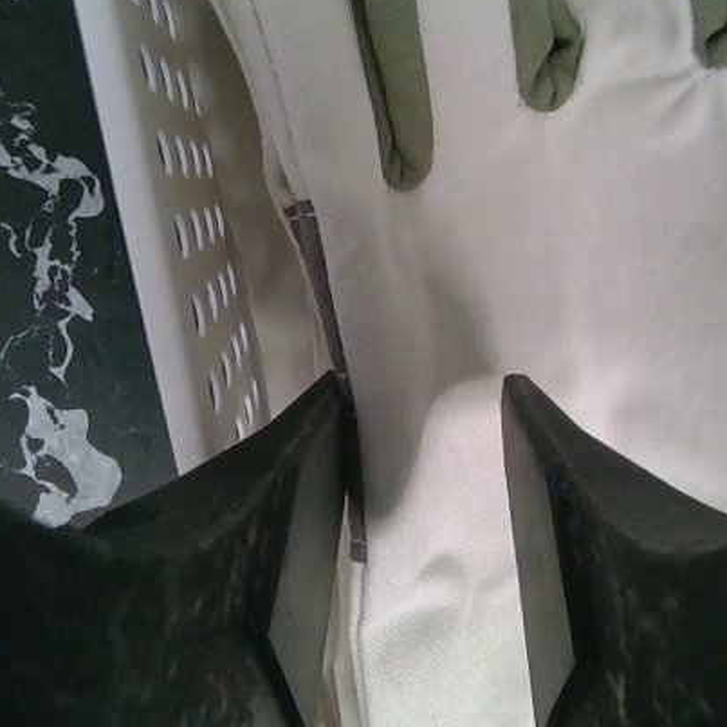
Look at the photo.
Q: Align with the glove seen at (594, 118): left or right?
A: Right.
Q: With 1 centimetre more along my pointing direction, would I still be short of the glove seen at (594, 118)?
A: Yes.
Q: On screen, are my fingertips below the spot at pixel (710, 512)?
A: No.
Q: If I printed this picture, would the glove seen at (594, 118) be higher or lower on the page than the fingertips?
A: Higher.
